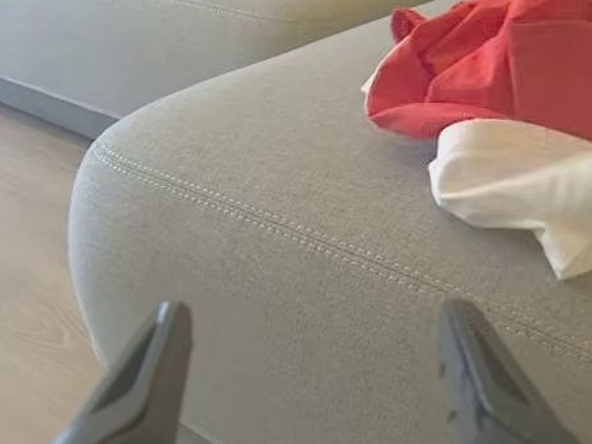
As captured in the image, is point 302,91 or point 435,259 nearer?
point 435,259

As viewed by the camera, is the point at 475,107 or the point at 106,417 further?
the point at 475,107

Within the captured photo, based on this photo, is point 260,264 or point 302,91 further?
point 302,91

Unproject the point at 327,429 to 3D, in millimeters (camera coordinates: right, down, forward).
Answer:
(21, 140, 427)

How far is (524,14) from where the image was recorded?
0.35m

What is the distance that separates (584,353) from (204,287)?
0.26 m

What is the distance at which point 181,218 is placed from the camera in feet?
1.55

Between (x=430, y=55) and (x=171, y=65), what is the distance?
67.0 centimetres

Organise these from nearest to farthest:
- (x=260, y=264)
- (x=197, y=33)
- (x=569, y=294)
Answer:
(x=569, y=294) < (x=260, y=264) < (x=197, y=33)

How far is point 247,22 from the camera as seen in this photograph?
0.91 m

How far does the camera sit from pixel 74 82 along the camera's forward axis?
1.21 meters

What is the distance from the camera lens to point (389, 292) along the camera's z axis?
37.2 cm

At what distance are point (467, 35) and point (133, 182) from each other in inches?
10.69

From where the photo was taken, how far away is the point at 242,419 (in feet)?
1.61

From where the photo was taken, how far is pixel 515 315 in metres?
0.34

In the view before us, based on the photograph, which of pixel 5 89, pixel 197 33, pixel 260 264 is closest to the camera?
pixel 260 264

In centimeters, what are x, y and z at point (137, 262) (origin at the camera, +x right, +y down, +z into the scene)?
(-12.4, 3.2, 50.5)

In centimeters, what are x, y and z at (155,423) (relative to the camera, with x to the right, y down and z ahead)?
(-1.9, 2.7, 8.6)

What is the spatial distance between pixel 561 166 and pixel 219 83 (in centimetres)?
34.0

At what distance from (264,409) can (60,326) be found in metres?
0.49

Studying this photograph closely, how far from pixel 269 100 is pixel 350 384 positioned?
0.819 feet

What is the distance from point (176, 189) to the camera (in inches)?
18.80

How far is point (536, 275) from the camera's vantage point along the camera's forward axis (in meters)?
0.35
